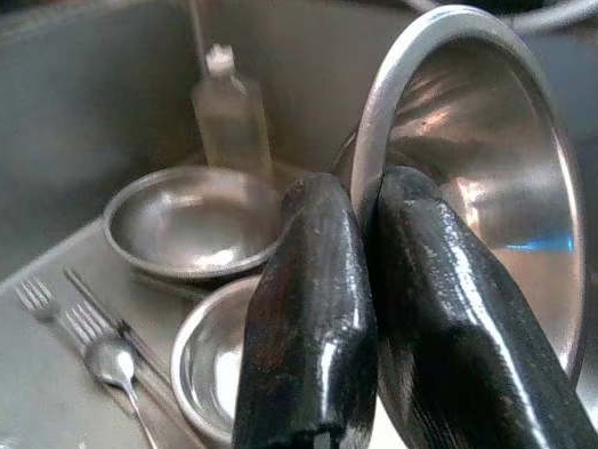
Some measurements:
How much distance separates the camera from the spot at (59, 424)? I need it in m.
0.355 meters
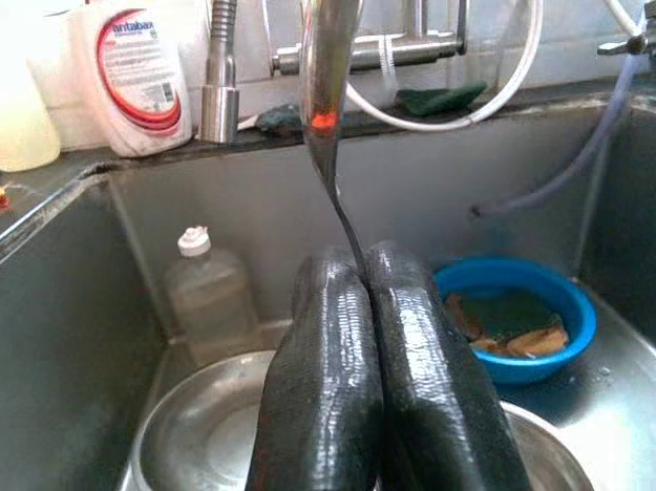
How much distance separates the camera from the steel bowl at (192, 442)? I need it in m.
0.364 meters
